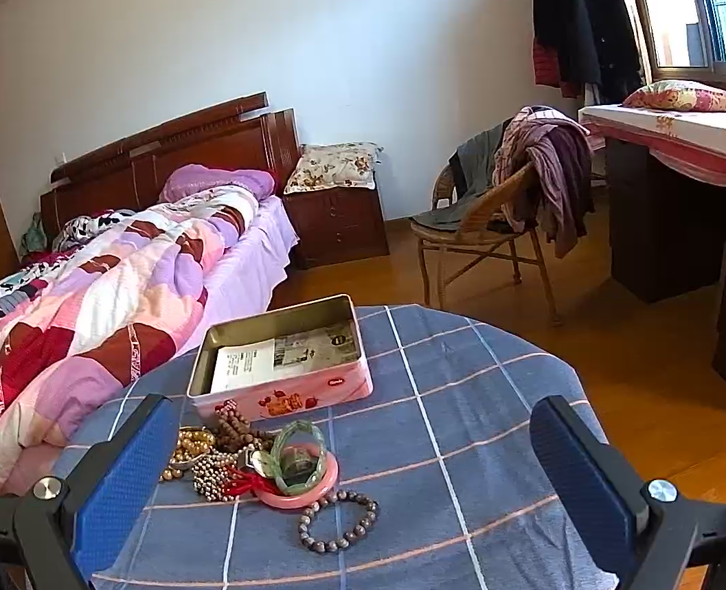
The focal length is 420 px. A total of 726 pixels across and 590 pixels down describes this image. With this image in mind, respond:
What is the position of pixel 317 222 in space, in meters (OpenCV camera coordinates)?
(-0.250, -0.398, 2.308)

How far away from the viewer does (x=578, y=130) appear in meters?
1.125

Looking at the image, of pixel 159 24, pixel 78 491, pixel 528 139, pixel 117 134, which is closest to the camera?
pixel 78 491

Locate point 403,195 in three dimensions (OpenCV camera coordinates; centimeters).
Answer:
(25.6, -62.2, 259.2)

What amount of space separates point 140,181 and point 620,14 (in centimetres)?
296.8

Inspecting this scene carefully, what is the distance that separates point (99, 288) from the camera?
0.987m

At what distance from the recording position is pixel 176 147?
91.41 inches

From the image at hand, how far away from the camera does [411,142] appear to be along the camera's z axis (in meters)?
2.457

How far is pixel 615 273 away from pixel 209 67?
8.399ft

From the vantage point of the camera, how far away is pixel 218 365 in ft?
1.728

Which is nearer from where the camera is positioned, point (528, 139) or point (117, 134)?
point (528, 139)

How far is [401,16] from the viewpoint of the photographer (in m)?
2.141

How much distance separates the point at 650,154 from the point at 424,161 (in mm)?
1516

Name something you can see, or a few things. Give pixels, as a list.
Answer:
- bead bracelet (339, 521)

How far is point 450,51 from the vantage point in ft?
7.285

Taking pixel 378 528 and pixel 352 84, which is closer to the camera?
pixel 378 528

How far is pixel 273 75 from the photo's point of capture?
229.3 centimetres

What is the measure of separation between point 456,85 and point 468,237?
59.04 inches
